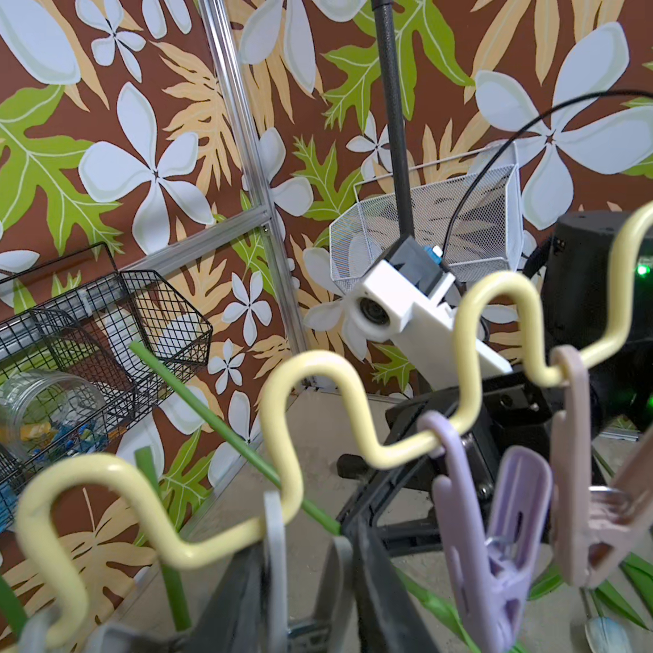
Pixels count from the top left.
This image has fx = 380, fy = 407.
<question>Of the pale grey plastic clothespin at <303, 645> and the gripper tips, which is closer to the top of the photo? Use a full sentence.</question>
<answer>The gripper tips are closer to the top edge than the pale grey plastic clothespin at <303, 645>.</answer>
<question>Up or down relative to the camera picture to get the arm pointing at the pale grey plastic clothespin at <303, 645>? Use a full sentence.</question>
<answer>Going by the hand-eye camera, the hand must shift toward the pale grey plastic clothespin at <303, 645> down.</answer>
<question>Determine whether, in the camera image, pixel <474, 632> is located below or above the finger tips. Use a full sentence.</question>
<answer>Pixel <474, 632> appears below the finger tips in the camera image.</answer>
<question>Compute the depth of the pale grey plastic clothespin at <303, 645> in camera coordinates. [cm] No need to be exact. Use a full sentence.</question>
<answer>Seen from the camera, the pale grey plastic clothespin at <303, 645> lies at a depth of 9 centimeters.</answer>
